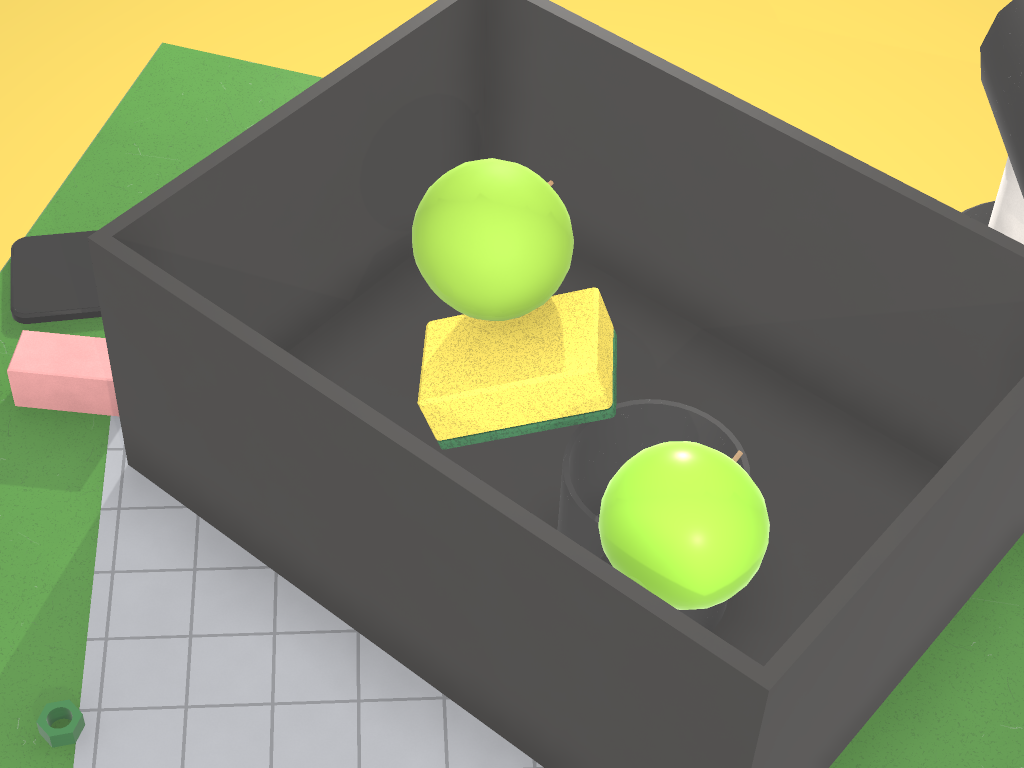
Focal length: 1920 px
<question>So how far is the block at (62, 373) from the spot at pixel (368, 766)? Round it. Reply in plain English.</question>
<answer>My estimate is 29 centimetres.</answer>
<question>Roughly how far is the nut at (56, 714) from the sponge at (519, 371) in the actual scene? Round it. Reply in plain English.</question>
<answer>Close to 28 centimetres.</answer>
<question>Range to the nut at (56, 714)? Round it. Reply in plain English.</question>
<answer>The nut at (56, 714) sits about 94 centimetres away.</answer>
